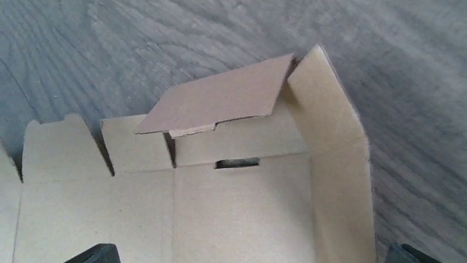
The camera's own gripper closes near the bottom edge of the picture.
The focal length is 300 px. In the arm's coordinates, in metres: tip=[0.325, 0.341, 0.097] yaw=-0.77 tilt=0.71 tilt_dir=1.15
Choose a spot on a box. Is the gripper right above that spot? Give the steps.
Box: pixel (235, 214)
Going straight down, the gripper lands at: (291, 243)
Offset right in the image ≈ -0.034 m
Offset up in the image ≈ 0.016 m
Image right, in the arm's axes = (cos(yaw), sin(yaw)) = (cos(-0.77), sin(-0.77)) = (0.718, -0.696)
Image up, in the arm's axes = (-sin(yaw), cos(yaw)) = (0.696, 0.718)
Move = offset right · image right + offset up · image up = -0.034 · (0.718, -0.696) + 0.016 · (0.696, 0.718) = (-0.013, 0.035) m
Goal = tip + move = (0.325, 0.341) + (-0.013, 0.035) = (0.312, 0.376) m
Distance to move = √((-0.013)² + 0.035²) = 0.037 m
Lined up (within 0.02 m)? 0.037 ≥ 0.02, so no
